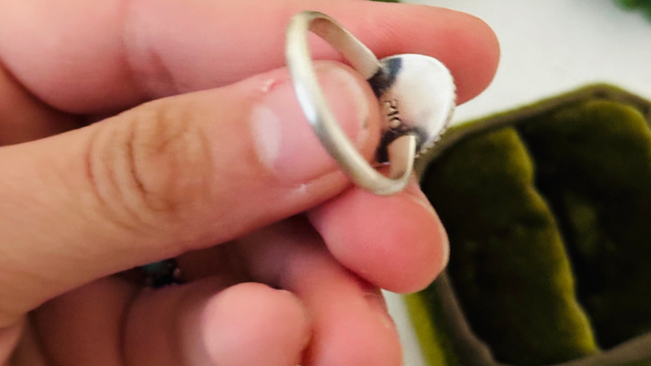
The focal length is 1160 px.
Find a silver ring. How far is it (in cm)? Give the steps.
Location: (394, 90)
Edge pixels: (289, 23), (424, 149)
Size in pixels = √((424 - 289)² + (149 - 23)²) = 185 px
Real size ≈ 2.0 cm
Depth = focal length × real size / size in pixels = 1160 × 2.0 / 185 = 12.5 cm
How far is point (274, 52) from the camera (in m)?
0.145
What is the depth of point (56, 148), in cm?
11.9
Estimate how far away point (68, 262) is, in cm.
12.1
